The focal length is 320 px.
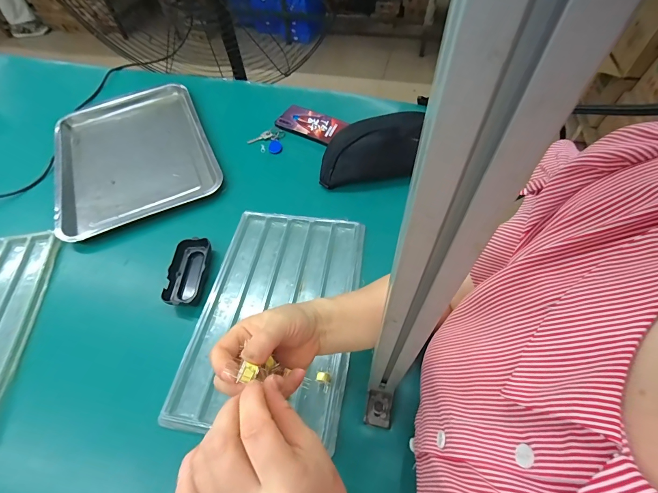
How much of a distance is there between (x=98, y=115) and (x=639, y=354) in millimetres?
928

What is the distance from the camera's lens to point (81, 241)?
52.6cm

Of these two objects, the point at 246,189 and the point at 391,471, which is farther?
the point at 246,189

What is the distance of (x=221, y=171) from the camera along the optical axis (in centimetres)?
59.9

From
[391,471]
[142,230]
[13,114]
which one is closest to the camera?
[391,471]

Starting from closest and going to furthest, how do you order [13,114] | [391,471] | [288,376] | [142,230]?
[288,376] < [391,471] < [142,230] < [13,114]

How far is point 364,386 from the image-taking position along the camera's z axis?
15.54 inches

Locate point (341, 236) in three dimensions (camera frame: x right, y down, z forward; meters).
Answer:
(0.021, -0.016, 0.511)

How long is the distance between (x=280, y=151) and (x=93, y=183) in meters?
0.363

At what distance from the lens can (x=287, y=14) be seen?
2.302 m

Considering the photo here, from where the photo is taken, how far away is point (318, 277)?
0.480m

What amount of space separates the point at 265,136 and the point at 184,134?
176mm

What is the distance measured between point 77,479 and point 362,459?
0.463 metres

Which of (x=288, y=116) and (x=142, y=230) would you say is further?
(x=288, y=116)

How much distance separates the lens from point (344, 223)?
51.7cm

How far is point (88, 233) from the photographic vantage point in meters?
0.532

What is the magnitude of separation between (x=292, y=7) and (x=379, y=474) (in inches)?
107.99

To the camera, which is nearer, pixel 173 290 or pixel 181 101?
pixel 173 290

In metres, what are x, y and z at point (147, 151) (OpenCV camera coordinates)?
(-0.378, -0.198, 0.662)

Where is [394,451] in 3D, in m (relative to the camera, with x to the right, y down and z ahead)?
(0.076, 0.236, 0.366)

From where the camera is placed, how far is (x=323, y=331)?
31.3 cm

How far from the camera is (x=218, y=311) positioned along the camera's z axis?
46.3cm

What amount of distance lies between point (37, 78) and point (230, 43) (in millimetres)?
552
